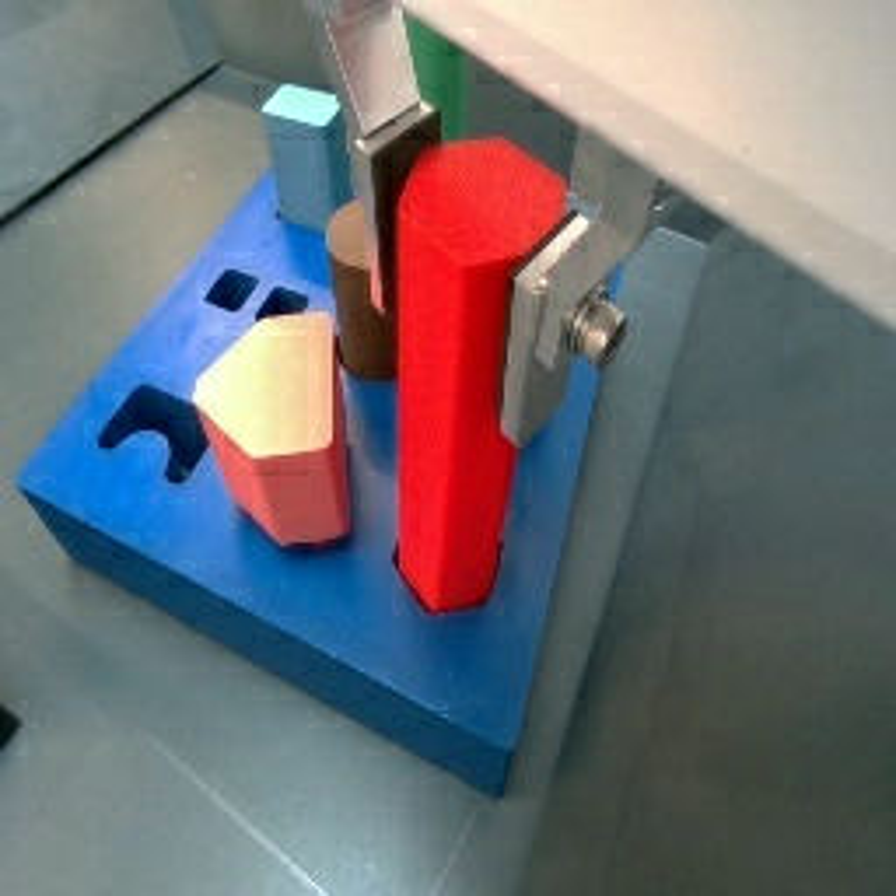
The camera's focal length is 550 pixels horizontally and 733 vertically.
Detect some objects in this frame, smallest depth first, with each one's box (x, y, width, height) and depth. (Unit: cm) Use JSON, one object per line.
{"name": "pink block", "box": [192, 312, 158, 234], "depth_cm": 18.6}
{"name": "blue board with holes", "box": [18, 175, 577, 619], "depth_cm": 23.4}
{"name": "green block", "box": [406, 18, 63, 122], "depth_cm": 24.2}
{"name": "brown cylinder", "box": [326, 200, 70, 182], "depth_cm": 24.5}
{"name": "light blue block", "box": [262, 84, 92, 147], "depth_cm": 28.9}

